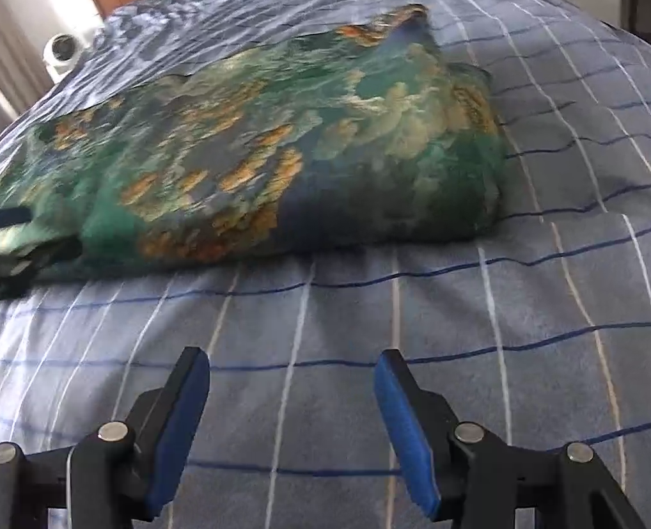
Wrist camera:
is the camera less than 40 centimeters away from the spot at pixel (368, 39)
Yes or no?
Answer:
yes
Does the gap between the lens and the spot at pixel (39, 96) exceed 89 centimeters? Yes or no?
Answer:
yes
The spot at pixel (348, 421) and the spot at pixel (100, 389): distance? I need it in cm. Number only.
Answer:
13.6
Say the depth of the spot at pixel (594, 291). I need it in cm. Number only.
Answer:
17.2
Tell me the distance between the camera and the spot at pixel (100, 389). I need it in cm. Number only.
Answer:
18.3
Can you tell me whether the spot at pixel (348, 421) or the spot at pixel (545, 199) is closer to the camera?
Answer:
spot at pixel (348, 421)
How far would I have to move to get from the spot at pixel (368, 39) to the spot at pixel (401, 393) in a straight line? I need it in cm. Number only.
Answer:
31.1
